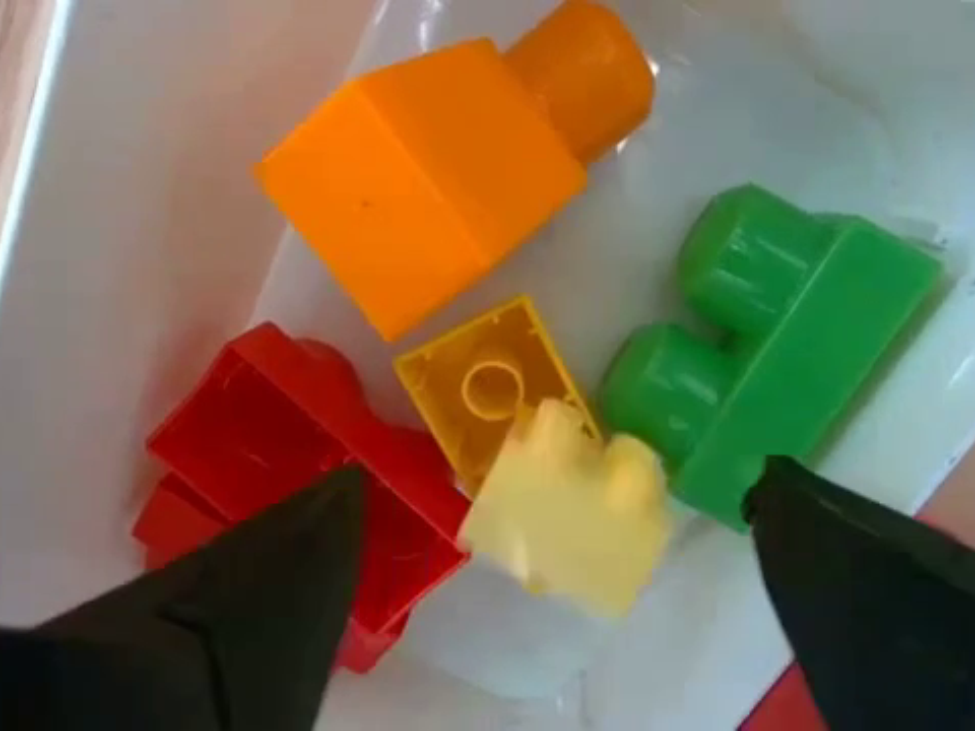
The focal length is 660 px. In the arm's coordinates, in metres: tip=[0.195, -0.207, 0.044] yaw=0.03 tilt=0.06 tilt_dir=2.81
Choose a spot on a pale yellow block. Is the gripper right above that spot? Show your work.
Pale yellow block: pixel (565, 506)
Where the gripper would land: (556, 485)
Error right in the picture ≈ 0.001 m
Error up in the picture ≈ -0.002 m
Picture right, in the arm's axes = (cos(yaw), sin(yaw)) = (cos(0.03), sin(0.03)) = (1.000, 0.030)
Picture up, in the arm's axes = (-sin(yaw), cos(yaw)) = (-0.030, 1.000)
Move = error right * picture right + error up * picture up = 0.001 * (1.000, 0.030) + (-0.002) * (-0.030, 1.000) = (0.001, -0.002) m
New position = tip + move = (0.195, -0.207) + (0.001, -0.002) = (0.196, -0.209) m
Length of the move = sqrt(0.001^2 + (-0.002)^2) = 0.002 m
Lined up (within 0.02 m)? 0.002 < 0.02, so yes
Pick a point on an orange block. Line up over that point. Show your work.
Orange block: pixel (439, 165)
Where the gripper would land: (556, 485)
Error right in the picture ≈ -0.016 m
Error up in the picture ≈ 0.051 m
Picture right, in the arm's axes = (cos(yaw), sin(yaw)) = (cos(0.03), sin(0.03)) = (1.000, 0.030)
Picture up, in the arm's axes = (-sin(yaw), cos(yaw)) = (-0.030, 1.000)
Move = error right * picture right + error up * picture up = -0.016 * (1.000, 0.030) + 0.051 * (-0.030, 1.000) = (-0.018, 0.051) m
New position = tip + move = (0.195, -0.207) + (-0.018, 0.051) = (0.177, -0.156) m
Length of the move = sqrt((-0.018)^2 + 0.051^2) = 0.054 m
Lined up before the move (within 0.02 m)? 0.054 >= 0.02, so no
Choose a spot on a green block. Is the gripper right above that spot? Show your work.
Green block: pixel (774, 348)
Where the gripper would land: (556, 485)
Error right in the picture ≈ 0.041 m
Error up in the picture ≈ 0.017 m
Picture right, in the arm's axes = (cos(yaw), sin(yaw)) = (cos(0.03), sin(0.03)) = (1.000, 0.030)
Picture up, in the arm's axes = (-sin(yaw), cos(yaw)) = (-0.030, 1.000)
Move = error right * picture right + error up * picture up = 0.041 * (1.000, 0.030) + 0.017 * (-0.030, 1.000) = (0.040, 0.018) m
New position = tip + move = (0.195, -0.207) + (0.040, 0.018) = (0.235, -0.189) m
Length of the move = sqrt(0.040^2 + 0.018^2) = 0.044 m
Lined up (within 0.02 m)? 0.044 >= 0.02, so no
